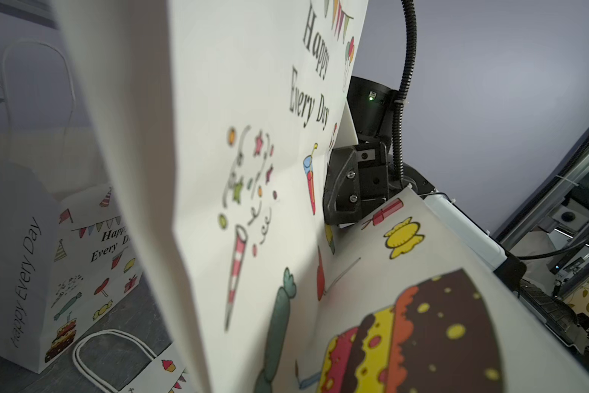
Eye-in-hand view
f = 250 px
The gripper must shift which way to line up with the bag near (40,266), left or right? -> left
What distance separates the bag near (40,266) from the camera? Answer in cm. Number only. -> 29.9
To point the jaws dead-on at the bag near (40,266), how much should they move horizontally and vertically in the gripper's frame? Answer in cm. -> left by 30.1; down by 9.0
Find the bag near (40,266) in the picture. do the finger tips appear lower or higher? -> lower
